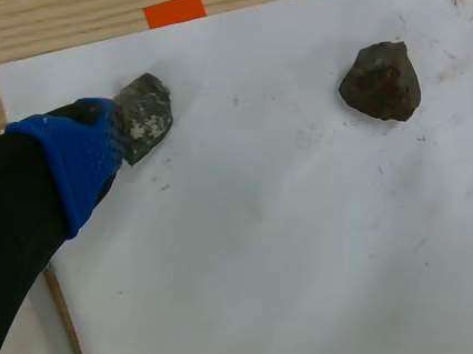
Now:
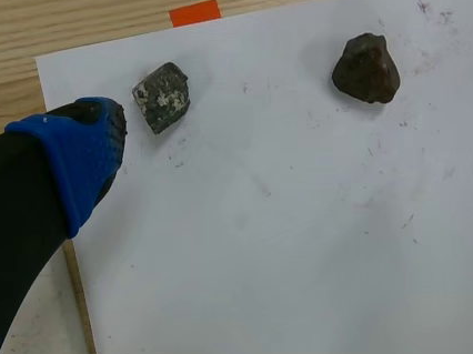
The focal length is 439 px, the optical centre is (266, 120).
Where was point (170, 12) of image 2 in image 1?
[145, 10]
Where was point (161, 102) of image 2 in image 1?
[135, 134]
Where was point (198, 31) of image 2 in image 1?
[179, 33]
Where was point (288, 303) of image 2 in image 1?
[287, 326]
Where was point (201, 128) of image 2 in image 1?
[188, 146]
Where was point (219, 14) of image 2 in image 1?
[204, 12]
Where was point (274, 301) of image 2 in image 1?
[273, 324]
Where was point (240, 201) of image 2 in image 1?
[234, 225]
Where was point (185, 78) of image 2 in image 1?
[167, 92]
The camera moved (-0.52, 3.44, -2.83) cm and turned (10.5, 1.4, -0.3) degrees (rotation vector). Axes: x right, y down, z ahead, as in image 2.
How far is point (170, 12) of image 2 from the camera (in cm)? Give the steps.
In image 1: (145, 10)
Lens distortion: small
With the camera's turn undone = (145, 10) rotated by (-10.5, -1.4, 0.3) degrees = (137, 92)
Shift in y = 92 - 12 = 80 px
Pixels from centre = 92 - 120 = -28 px
Depth = (focal length * move down - pixels from centre * move ahead) / shift = (439 * 3.44 - (-28) * (-2.83)) / 80 = (1510.16 - 79.24) / 80 = 1430.92 / 80 = 17.9 cm
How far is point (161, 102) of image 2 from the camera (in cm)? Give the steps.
In image 1: (135, 134)
Lens distortion: small
With the camera's turn undone = (135, 134) rotated by (-10.5, -1.4, 0.3) degrees = (120, 216)
Shift in y = 216 - 102 = 114 px
Pixels from centre = 216 - 120 = 96 px
Depth = (focal length * move down - pixels from centre * move ahead) / shift = (439 * 3.44 - 96 * (-2.83)) / 114 = (1510.16 - (-271.68)) / 114 = 1781.84 / 114 = 15.6 cm
